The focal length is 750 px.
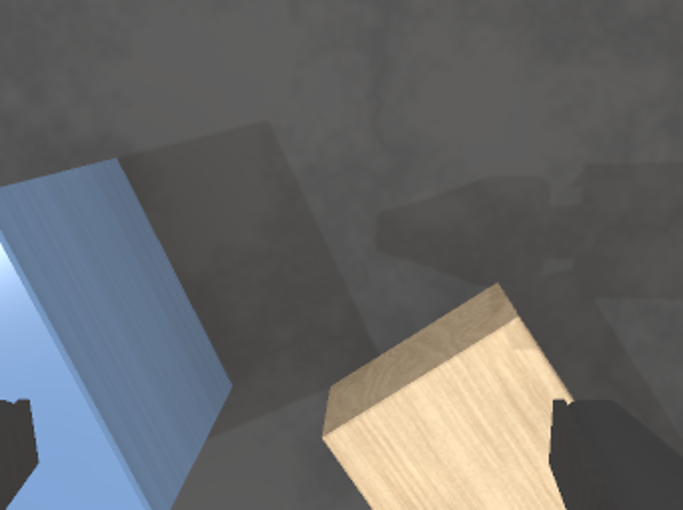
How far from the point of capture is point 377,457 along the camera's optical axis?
148 millimetres

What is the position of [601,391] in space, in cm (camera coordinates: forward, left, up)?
(17.1, -6.0, -3.1)

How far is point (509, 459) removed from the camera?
147 millimetres

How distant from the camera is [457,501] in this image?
0.149m

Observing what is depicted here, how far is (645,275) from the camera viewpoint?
16.5cm

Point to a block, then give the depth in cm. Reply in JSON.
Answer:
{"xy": [55, 337], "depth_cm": 11.3}

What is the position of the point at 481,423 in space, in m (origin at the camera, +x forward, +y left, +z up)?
(0.146, -0.027, -0.032)

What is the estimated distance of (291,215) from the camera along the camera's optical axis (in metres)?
0.166

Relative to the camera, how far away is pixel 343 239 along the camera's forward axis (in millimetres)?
166

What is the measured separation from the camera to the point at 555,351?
0.169 metres

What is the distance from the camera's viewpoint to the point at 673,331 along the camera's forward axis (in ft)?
0.548
